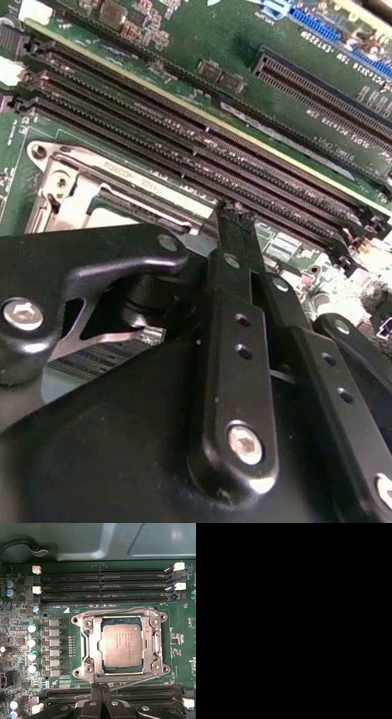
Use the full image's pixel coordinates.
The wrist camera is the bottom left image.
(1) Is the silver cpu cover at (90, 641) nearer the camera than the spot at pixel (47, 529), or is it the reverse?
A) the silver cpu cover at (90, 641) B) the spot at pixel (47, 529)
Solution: B) the spot at pixel (47, 529)
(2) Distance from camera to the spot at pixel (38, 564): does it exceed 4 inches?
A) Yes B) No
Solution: A) Yes
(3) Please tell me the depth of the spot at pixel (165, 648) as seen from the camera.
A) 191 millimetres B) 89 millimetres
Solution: A) 191 millimetres
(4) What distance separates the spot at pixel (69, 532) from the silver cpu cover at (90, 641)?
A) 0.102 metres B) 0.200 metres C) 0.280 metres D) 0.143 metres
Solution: A) 0.102 metres
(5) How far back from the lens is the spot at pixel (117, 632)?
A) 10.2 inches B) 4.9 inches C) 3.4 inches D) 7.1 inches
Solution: D) 7.1 inches
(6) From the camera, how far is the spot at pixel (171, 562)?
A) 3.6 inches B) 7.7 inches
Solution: B) 7.7 inches
